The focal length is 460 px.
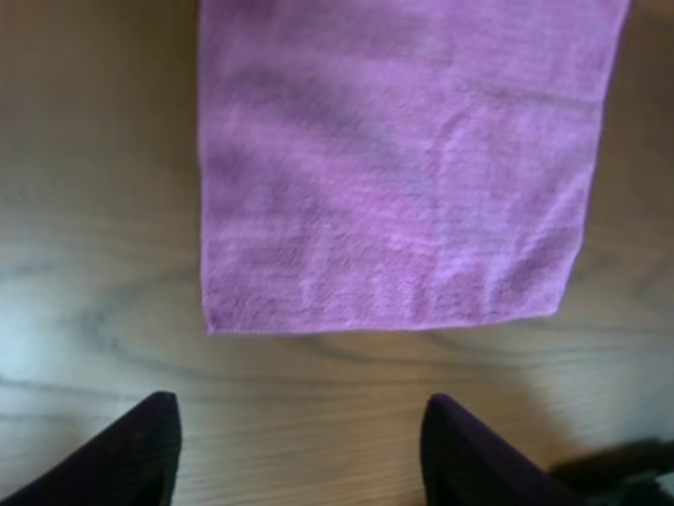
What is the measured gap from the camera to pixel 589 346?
0.42 metres

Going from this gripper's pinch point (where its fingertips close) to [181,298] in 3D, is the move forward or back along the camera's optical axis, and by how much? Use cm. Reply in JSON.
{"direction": "forward", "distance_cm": 14.7}

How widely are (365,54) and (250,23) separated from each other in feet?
0.23

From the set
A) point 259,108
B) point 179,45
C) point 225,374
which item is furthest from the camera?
point 225,374

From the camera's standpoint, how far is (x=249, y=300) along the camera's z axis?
261mm

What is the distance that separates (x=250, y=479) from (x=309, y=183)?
19.0 cm

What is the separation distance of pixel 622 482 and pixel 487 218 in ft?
0.98

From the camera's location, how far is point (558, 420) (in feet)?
1.38

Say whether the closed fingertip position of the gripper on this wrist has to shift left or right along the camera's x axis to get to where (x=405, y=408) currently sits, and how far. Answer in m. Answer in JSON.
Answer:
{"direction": "right", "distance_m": 0.058}

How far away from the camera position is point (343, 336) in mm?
296

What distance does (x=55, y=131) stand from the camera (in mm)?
198

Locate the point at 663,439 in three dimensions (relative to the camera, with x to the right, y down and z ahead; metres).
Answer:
(0.344, 0.198, 0.511)

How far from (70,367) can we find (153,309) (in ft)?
0.16

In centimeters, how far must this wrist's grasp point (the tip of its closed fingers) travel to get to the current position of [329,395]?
21.4

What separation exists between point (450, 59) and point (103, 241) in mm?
228

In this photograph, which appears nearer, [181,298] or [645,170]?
[181,298]

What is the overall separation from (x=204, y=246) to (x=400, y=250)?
128mm

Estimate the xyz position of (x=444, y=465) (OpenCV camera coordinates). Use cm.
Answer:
(1.9, 3.8, 8.3)

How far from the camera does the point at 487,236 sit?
335 millimetres

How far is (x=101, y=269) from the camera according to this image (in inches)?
8.65

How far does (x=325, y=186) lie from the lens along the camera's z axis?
268mm

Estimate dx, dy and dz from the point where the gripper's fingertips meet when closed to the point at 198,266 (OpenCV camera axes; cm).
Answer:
(-6.6, -2.7, 14.8)

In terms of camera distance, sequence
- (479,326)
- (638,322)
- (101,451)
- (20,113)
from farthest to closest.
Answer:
(638,322) > (479,326) > (20,113) > (101,451)

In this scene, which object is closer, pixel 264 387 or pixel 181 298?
pixel 181 298

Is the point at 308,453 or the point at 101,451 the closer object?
the point at 101,451

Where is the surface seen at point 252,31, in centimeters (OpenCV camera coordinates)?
(-4.4, -11.3, 23.0)

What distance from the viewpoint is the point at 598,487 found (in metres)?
0.43
